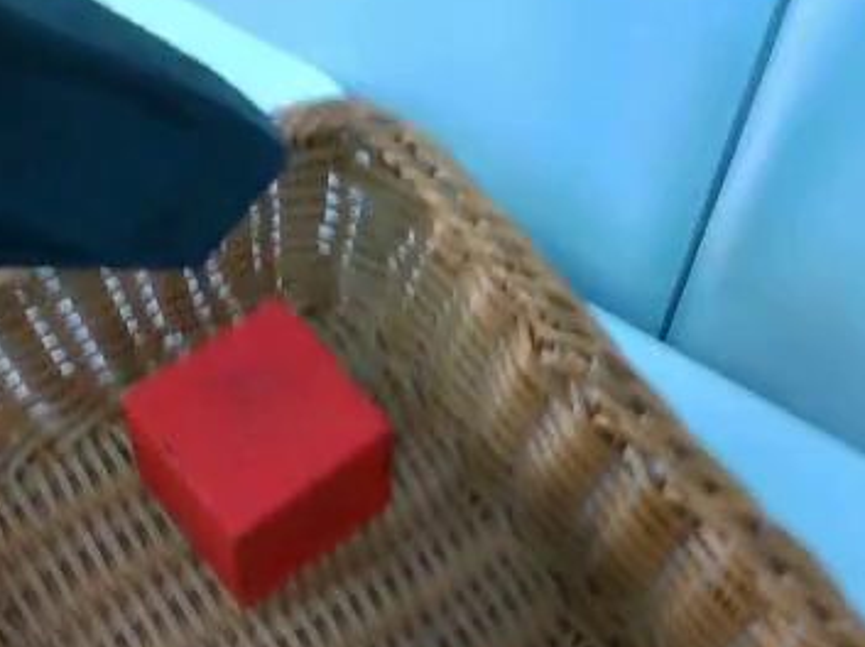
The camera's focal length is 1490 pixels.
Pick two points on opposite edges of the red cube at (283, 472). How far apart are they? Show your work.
Actual size ≈ 6.5 cm
Endpoints: (191, 354), (337, 542)
Size in the image = √((337 − 191)² + (542 − 354)²) = 238 px
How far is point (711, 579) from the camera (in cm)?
36.8
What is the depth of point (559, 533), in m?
0.40
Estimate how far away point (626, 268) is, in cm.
49.0
